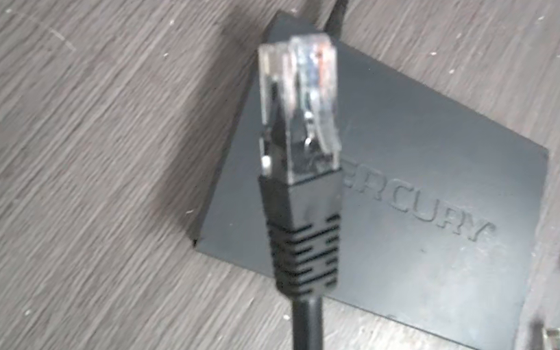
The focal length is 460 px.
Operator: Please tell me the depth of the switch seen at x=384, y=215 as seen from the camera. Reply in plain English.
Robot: Its depth is about 20.5 centimeters.
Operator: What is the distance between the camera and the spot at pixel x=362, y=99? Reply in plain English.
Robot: The depth is 20.7 centimeters.
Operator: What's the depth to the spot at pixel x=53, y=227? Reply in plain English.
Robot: Estimated at 19.0 centimeters.
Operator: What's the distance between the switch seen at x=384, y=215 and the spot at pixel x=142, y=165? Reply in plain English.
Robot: Estimated: 10.8 centimeters.
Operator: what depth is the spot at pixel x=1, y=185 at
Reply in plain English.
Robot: Maybe 18.6 centimeters.
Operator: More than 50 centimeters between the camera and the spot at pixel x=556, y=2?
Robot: Nope.
